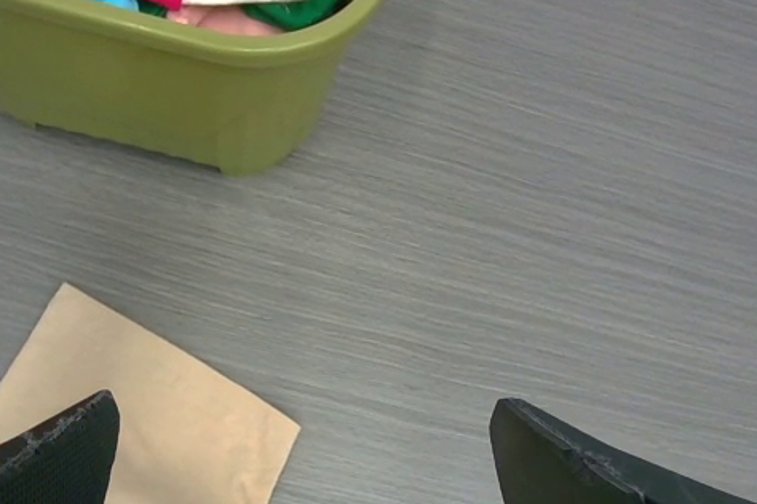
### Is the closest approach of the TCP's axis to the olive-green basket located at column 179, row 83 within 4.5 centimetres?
No.

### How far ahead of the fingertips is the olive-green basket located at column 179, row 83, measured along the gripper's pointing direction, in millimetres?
The olive-green basket located at column 179, row 83: 218 millimetres.

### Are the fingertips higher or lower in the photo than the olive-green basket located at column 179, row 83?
The fingertips are lower in the photo.

